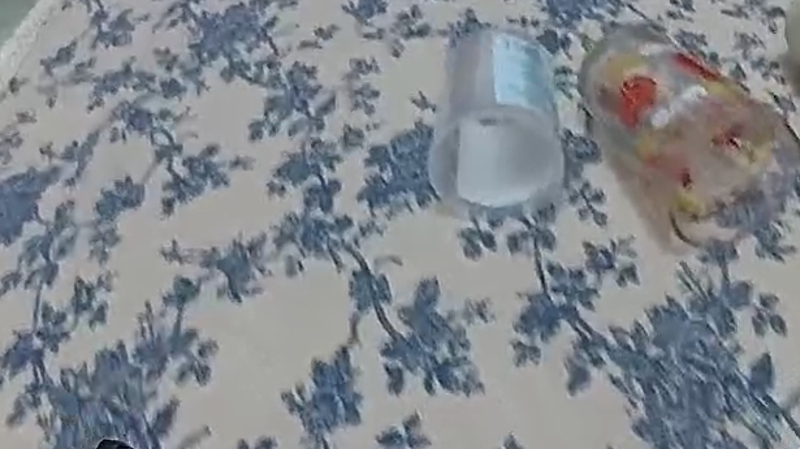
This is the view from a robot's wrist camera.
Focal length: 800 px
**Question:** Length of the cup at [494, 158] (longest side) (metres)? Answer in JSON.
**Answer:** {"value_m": 0.087}

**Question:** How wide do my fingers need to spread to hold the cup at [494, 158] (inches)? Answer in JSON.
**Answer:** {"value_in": 2.0}

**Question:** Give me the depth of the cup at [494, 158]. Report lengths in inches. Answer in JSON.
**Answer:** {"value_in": 14.0}

